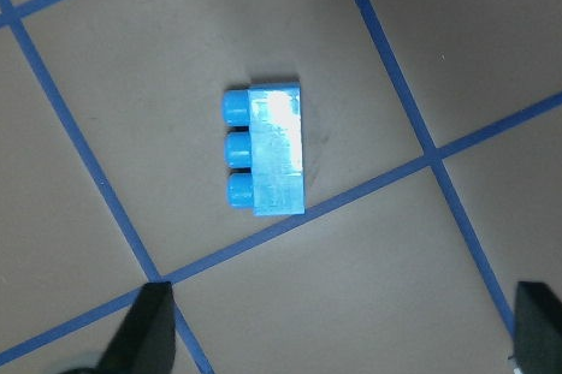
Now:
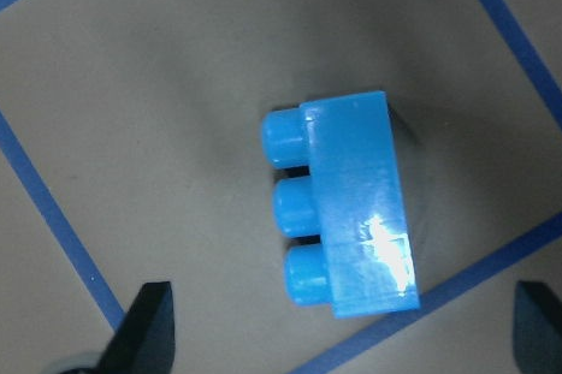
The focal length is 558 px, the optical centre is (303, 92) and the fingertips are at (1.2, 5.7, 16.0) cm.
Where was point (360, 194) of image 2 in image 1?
[278, 145]
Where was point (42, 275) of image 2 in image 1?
[69, 179]
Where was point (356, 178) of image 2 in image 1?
[277, 136]
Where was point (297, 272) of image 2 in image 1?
[235, 188]
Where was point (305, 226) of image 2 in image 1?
[242, 162]
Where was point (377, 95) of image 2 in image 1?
[295, 88]
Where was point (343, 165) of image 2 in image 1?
[270, 128]
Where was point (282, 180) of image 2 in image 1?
[231, 133]
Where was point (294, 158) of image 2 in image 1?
[240, 121]
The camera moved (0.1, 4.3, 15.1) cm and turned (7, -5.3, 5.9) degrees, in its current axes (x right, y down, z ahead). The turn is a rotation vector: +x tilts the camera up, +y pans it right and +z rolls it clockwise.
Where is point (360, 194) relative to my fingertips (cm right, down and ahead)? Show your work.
Same point in image 1: (278, 145)
Lens distortion: small
Corrected for the turn = (278, 145) rotated by (-7, 5.3, -5.9) degrees = (339, 215)
Parallax in x = 339 - 360 = -21 px
Pixels from centre = 339 - 303 = 36 px
Depth = (focal length * move right - pixels from centre * move ahead) / parallax = (558 * 0.1 - 36 * 15.1) / (-21) = (55.8 - 543.6) / (-21) = -487.8 / (-21) = 23.2 cm
Right of the camera = (x - centre x) * depth / focal length = (360 - 303) * 23.2 / 558 = 2.4 cm
Down from the camera = (y - centre y) * depth / focal length = (194 - 92) * 23.2 / 558 = 4.2 cm
From the fingertips = (right, down, depth) - fingertips = (2.4, 4.2, 23.2) - (1.2, 5.7, 16.0) = (1.2, -1.5, 7.2) cm
Would closing now pinch that exact spot? no
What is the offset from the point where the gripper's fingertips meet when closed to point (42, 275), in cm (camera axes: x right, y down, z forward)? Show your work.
Same point in image 1: (69, 179)
Lens distortion: small
Corrected for the turn = (69, 179) rotated by (-7, 5.3, -5.9) degrees = (135, 268)
Parallax in x = 135 - 42 = 93 px
Pixels from centre = 135 - 303 = -168 px
Depth = (focal length * move right - pixels from centre * move ahead) / parallax = (558 * 0.1 - (-168) * 15.1) / 93 = (55.8 - (-2536.8)) / 93 = 2592.6 / 93 = 27.9 cm
Right of the camera = (x - centre x) * depth / focal length = (42 - 303) * 27.9 / 558 = -13.0 cm
Down from the camera = (y - centre y) * depth / focal length = (275 - 92) * 27.9 / 558 = 9.2 cm
From the fingertips = (right, down, depth) - fingertips = (-13.0, 9.2, 27.9) - (1.2, 5.7, 16.0) = (-14.2, 3.5, 11.9) cm
Would closing now pinch that exact spot? no
